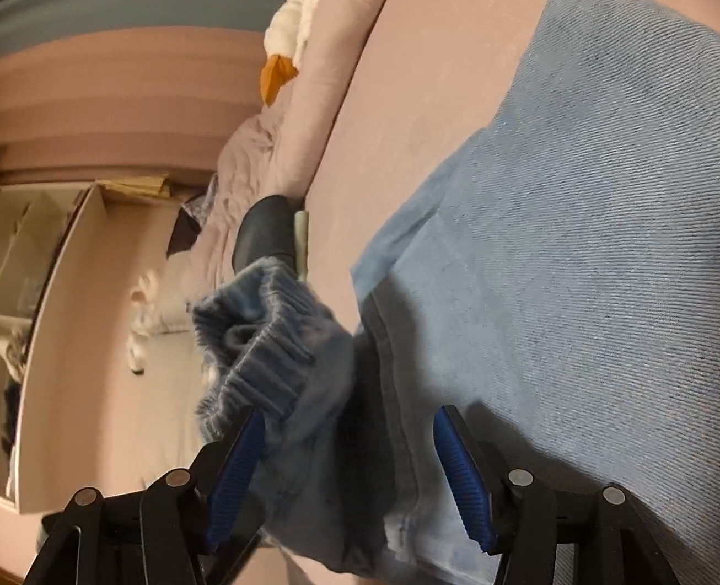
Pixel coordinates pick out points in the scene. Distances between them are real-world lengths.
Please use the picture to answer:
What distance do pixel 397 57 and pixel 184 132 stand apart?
1287mm

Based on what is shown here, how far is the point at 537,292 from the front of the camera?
0.339ft

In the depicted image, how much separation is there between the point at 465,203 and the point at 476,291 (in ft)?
0.14

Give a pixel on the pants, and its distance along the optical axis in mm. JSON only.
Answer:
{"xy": [601, 255], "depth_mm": 80}

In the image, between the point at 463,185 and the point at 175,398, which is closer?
the point at 463,185

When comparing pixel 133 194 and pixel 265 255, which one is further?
pixel 133 194

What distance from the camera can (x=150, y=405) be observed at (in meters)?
0.99

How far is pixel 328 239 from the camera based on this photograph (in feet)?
1.36

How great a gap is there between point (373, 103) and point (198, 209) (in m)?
1.16

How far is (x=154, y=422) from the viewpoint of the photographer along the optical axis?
96.0 cm

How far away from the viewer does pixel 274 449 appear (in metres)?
0.12

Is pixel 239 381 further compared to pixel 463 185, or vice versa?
pixel 463 185

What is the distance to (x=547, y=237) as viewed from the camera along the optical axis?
0.10 metres

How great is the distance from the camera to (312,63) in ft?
1.32

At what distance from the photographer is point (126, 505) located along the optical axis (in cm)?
5.7

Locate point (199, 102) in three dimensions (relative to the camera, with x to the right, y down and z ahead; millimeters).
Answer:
(-629, -772, 1089)

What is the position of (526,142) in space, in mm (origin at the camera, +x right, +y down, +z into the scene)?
(64, -59, 110)
